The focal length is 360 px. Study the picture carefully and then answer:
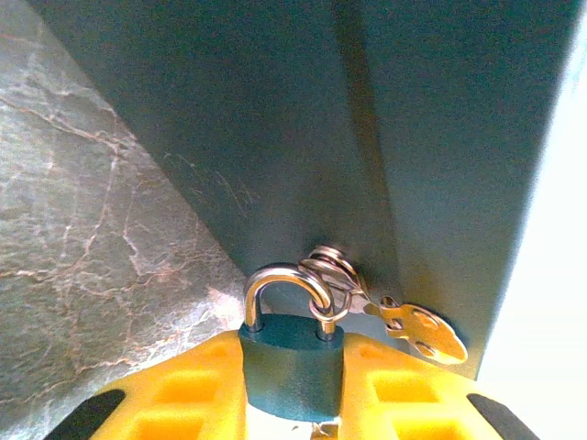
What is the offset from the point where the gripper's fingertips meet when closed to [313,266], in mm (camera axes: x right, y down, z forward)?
(4, -25, -19)

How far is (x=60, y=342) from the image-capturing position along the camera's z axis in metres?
0.077

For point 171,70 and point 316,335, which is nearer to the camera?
point 171,70

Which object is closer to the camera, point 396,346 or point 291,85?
point 291,85

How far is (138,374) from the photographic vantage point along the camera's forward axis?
70 millimetres

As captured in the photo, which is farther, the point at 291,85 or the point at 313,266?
the point at 313,266

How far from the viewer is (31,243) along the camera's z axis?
0.067 m

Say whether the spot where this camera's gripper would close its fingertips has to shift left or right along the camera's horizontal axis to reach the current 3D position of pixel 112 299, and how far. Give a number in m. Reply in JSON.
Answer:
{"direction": "left", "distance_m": 0.043}

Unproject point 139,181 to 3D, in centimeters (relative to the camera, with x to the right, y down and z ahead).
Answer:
(-3.4, -0.9, 8.2)

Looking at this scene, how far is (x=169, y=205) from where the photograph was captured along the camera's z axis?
91 millimetres

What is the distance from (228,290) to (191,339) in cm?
1.9

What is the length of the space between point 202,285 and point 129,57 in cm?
6.7

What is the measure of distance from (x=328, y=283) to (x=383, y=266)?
0.018 metres

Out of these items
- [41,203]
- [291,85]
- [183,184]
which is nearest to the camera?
[291,85]

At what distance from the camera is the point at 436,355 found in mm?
72

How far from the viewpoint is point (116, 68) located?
0.206 ft

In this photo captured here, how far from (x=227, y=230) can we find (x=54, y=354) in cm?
4.7

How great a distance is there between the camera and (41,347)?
0.243ft

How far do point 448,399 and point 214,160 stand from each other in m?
0.061

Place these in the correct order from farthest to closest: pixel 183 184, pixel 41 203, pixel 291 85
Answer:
pixel 183 184
pixel 41 203
pixel 291 85

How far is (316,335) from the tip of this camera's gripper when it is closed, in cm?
1.4

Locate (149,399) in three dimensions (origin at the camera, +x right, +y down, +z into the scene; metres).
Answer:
(-0.024, 0.031, 0.062)

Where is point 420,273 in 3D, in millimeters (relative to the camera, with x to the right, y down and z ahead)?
(21, 8, 58)

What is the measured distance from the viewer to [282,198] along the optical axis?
0.225 ft

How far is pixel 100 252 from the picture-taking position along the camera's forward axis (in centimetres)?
7.9
